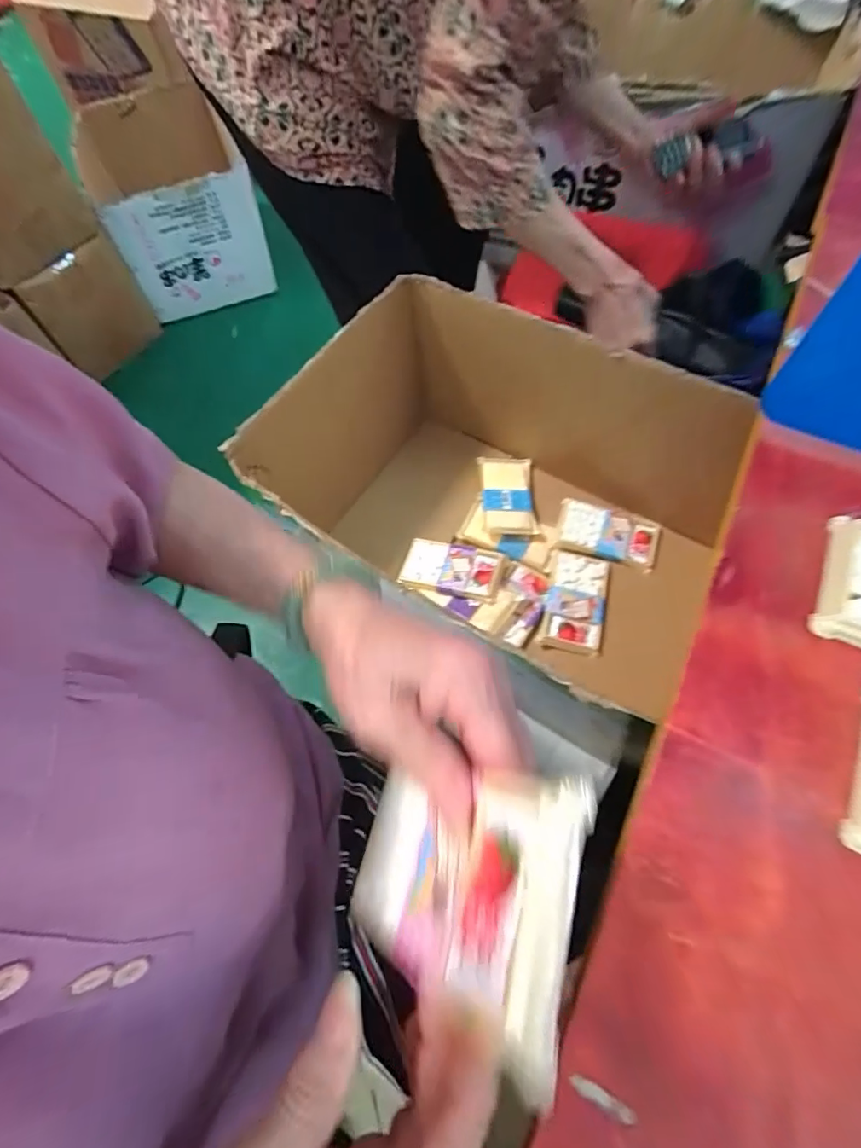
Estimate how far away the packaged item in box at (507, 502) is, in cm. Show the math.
Endpoints: (503, 459), (510, 535)
Actual span ≈ 11.1 cm
Span in the image = √((510 − 503)² + (535 − 459)²) = 76 px
Focal length ≈ 500 px
Depth = focal length × actual span / span in the image = 500 × 11.1 / 76 = 73.0 cm
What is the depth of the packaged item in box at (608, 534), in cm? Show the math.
Endpoints: (558, 520), (657, 548)
Actual span ≈ 14.1 cm
Span in the image = √((657 − 558)² + (548 − 520)²) = 103 px
Depth = focal length × actual span / span in the image = 500 × 14.1 / 103 = 68.4 cm
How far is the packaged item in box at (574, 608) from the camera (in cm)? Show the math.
Endpoints: (582, 553), (567, 649)
Actual span ≈ 12.5 cm
Span in the image = √((582 − 567)² + (649 − 553)²) = 97 px
Depth = focal length × actual span / span in the image = 500 × 12.5 / 97 = 64.4 cm
